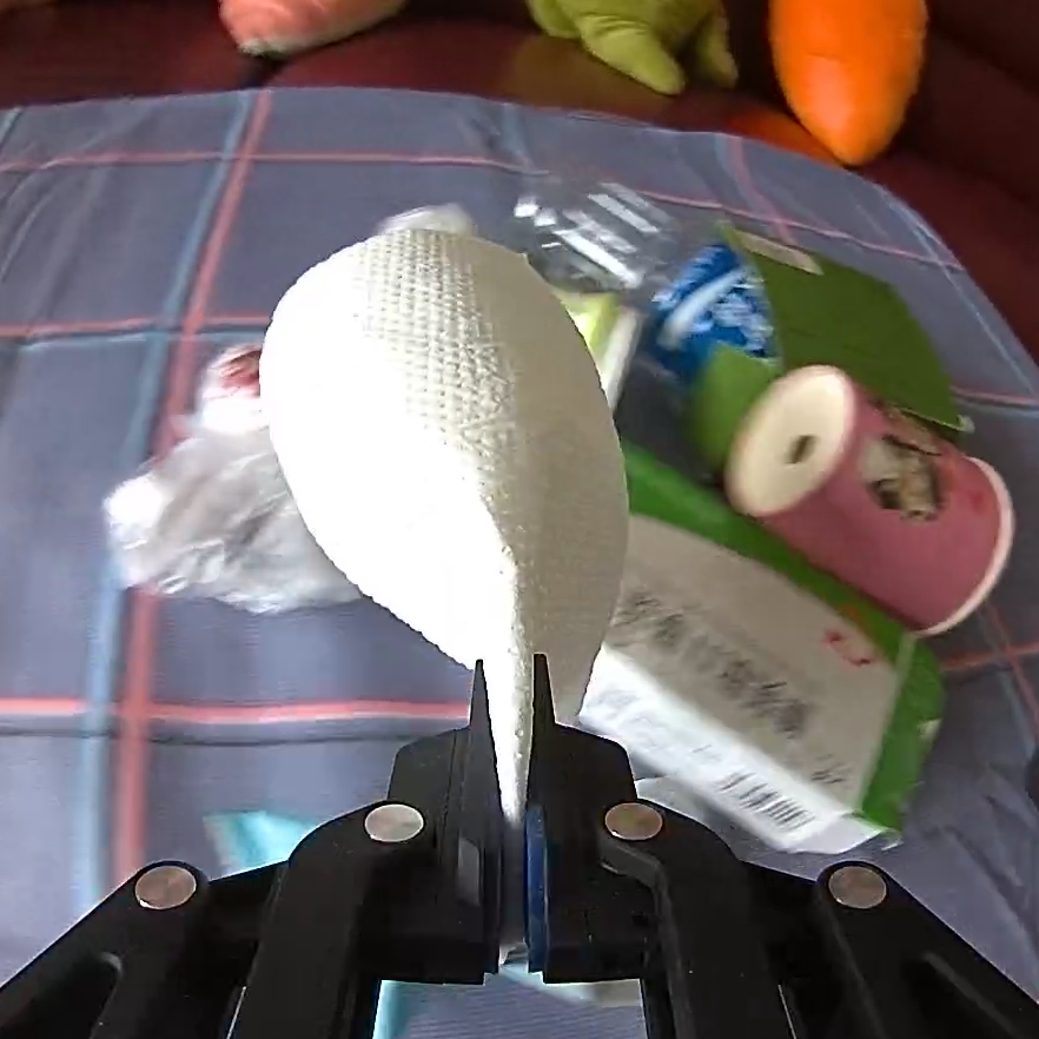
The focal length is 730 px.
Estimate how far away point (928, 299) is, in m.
0.428
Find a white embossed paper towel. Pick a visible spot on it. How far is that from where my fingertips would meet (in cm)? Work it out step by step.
Where the fingertips would meet: at (501, 691), depth ≈ 13.1 cm
White embossed paper towel: at (441, 424), depth ≈ 11.6 cm
Ahead = object depth - fingertip depth = 11.6 - 13.1 = -1.5 cm
Right of the fingertips ≈ -1.0 cm
Down from the fingertips ≈ -4.7 cm
Distance = √(ahead² + right² + down²) = √((-1.5)² + (-1.0)² + (-4.7)²) = 5.0 cm
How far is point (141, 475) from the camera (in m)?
0.195
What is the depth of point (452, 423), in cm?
11.6
